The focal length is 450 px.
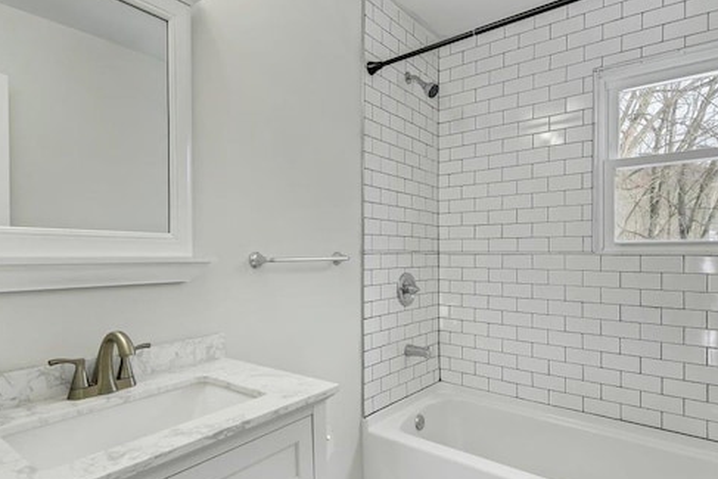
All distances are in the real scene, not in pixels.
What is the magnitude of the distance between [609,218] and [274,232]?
177 cm

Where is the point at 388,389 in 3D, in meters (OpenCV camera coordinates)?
(0.16, 0.84, 2.46)

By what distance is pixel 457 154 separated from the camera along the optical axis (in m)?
2.91

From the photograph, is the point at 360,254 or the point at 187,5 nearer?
the point at 187,5

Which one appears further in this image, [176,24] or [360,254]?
[360,254]

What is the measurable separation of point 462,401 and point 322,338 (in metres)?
1.20

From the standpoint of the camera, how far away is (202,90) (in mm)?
1563

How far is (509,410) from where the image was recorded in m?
2.59

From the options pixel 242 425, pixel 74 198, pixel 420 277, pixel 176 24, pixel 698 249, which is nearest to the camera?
pixel 242 425

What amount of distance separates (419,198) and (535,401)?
1372 millimetres

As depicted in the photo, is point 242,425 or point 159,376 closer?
point 242,425

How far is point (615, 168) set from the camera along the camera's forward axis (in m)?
2.41

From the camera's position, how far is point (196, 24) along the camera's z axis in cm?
156

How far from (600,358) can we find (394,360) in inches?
42.9

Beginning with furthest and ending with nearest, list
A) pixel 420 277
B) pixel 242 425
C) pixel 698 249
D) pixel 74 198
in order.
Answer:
pixel 420 277
pixel 698 249
pixel 74 198
pixel 242 425

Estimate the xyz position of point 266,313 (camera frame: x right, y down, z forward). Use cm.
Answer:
(-37, 30, 177)

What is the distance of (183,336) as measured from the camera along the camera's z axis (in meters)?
1.46

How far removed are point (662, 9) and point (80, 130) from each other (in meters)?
2.63

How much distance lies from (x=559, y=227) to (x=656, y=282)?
53cm

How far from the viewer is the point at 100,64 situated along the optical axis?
1308mm

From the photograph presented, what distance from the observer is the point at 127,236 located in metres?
1.30

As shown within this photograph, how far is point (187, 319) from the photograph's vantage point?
1.47m

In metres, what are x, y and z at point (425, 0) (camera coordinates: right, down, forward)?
(0.37, -1.33, 2.58)
